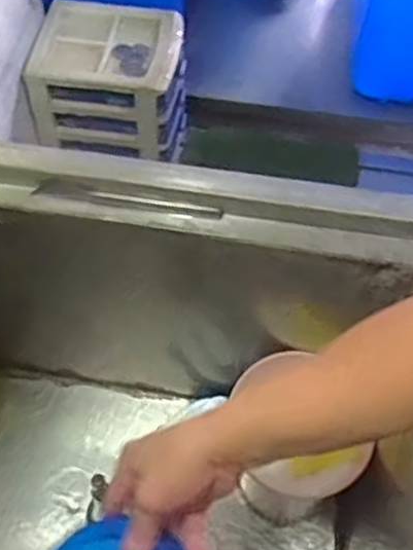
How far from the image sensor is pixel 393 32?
96.1 cm

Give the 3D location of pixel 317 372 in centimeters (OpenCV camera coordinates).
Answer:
(7.3, 6.3, 48.1)

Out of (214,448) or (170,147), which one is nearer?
(214,448)

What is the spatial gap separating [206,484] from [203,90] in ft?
2.141

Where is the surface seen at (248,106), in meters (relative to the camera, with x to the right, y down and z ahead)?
(0.062, -0.248, 1.043)

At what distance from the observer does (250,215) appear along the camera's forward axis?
0.632 meters

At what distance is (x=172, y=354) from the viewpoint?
984 mm

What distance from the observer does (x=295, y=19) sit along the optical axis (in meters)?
1.126

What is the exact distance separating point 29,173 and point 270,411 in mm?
306

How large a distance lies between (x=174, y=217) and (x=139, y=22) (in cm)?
36.1

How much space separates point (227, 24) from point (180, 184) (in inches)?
21.61

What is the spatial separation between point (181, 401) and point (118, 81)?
1.390 feet

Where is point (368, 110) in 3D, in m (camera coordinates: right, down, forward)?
(0.238, -0.243, 1.048)

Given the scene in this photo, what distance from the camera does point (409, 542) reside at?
0.897 metres

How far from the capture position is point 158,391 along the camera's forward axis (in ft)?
3.251

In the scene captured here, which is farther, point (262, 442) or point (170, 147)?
point (170, 147)

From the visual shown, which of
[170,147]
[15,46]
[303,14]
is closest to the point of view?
[15,46]

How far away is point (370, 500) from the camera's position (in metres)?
0.916

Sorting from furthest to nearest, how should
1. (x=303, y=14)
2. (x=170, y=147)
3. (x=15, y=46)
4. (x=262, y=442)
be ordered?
1. (x=303, y=14)
2. (x=170, y=147)
3. (x=15, y=46)
4. (x=262, y=442)

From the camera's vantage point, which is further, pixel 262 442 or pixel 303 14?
pixel 303 14

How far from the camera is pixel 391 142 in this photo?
115.0cm

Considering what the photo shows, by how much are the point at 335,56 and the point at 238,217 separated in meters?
0.560

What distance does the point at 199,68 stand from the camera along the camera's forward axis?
3.353ft
